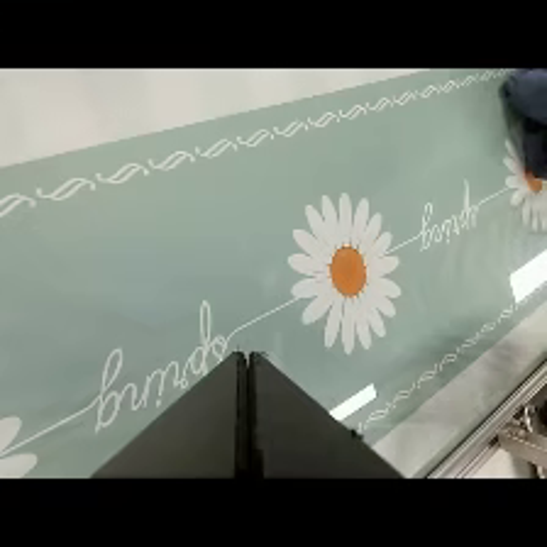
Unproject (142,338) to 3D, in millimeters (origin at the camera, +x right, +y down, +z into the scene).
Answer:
(-63, 31, 332)

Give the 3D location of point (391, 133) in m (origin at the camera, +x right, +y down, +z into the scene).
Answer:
(0.112, -0.123, 0.480)

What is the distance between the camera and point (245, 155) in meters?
0.385

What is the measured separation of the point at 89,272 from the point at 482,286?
14.95 inches

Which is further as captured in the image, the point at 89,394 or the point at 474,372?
the point at 474,372

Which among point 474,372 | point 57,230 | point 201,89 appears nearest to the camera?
point 57,230

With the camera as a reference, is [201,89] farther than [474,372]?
No

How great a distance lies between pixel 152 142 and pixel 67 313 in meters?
0.112

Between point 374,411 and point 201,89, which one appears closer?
point 201,89

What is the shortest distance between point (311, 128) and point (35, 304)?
9.18 inches

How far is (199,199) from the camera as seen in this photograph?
0.361 m

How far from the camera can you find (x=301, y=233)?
411mm

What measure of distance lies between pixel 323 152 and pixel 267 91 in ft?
0.203

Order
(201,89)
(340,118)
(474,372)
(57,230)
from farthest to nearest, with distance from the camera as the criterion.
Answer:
(474,372) > (340,118) > (201,89) > (57,230)

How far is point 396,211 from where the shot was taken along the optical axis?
0.477 meters

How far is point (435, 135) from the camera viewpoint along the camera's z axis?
0.518m

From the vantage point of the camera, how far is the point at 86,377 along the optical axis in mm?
311

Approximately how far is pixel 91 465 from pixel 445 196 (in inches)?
14.71

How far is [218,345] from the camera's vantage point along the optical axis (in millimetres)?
362

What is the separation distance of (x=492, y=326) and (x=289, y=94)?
300 millimetres

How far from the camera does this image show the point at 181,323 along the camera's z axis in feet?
1.141

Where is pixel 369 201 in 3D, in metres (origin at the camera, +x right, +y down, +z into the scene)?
(0.090, -0.064, 0.457)

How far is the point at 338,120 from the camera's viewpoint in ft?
1.451
